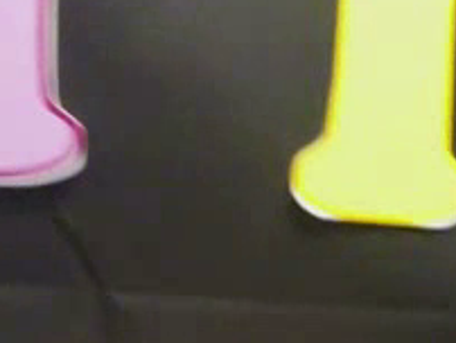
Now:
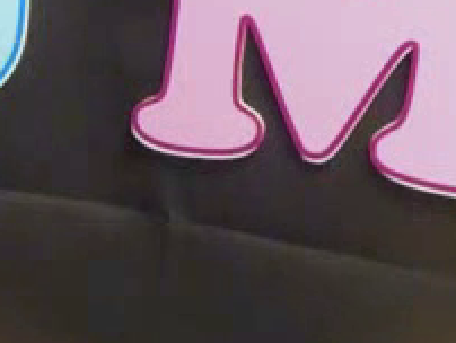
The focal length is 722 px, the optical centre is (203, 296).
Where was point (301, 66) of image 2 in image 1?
out of view
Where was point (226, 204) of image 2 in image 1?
out of view
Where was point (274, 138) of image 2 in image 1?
out of view
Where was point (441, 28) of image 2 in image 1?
out of view
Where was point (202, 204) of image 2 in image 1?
out of view
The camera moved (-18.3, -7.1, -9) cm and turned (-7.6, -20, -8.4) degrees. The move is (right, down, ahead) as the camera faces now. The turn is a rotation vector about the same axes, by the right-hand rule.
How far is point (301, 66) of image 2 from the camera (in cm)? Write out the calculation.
Same point in image 1: out of view, so can't triangulate
Estimated depth ≈ 56.4 cm
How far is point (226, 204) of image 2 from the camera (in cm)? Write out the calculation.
Same point in image 1: out of view, so can't triangulate
Estimated depth ≈ 63.5 cm
